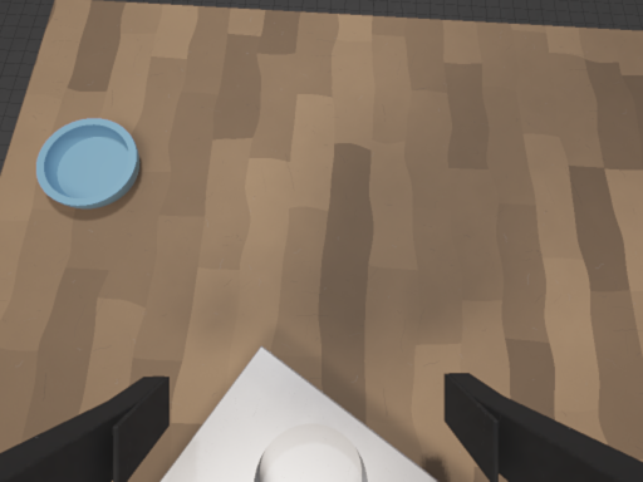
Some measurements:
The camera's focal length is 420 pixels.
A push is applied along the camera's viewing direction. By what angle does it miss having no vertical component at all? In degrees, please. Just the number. 72
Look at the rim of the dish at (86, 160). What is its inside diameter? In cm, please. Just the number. 5
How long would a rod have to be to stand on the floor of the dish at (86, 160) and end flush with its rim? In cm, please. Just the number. 1
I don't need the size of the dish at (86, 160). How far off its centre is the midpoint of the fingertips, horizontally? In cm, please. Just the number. 18
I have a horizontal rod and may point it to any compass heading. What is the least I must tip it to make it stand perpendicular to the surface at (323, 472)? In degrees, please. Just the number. 90
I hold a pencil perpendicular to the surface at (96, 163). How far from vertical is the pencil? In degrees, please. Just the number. 0
